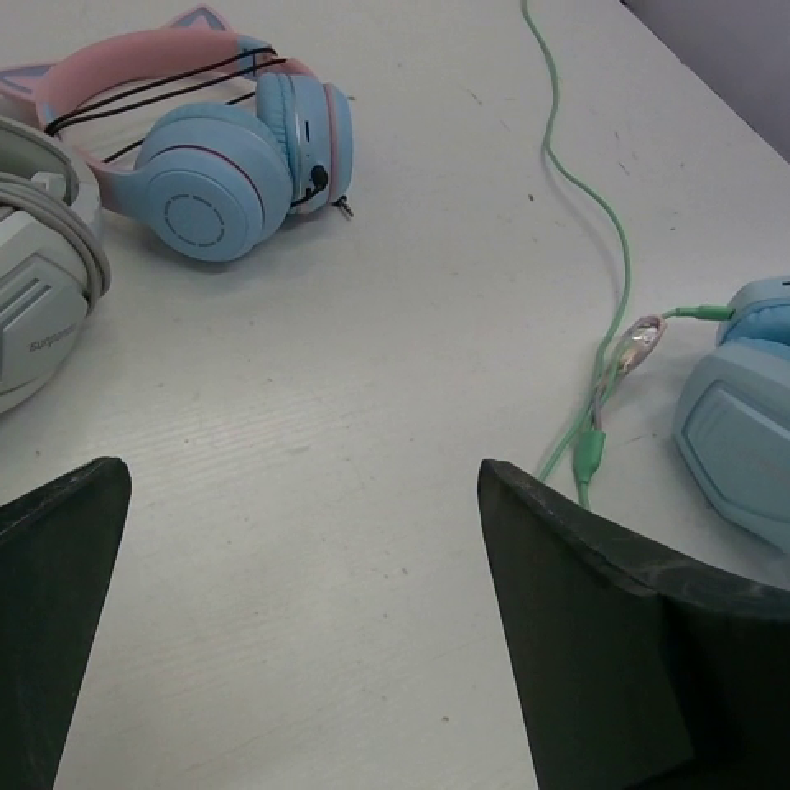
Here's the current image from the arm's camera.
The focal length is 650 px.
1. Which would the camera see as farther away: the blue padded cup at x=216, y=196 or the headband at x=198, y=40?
It's the headband.
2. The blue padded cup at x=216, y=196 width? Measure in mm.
It measures about 73 millimeters.
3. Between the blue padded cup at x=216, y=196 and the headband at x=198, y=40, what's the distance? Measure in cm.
Looks like 19.3 centimeters.
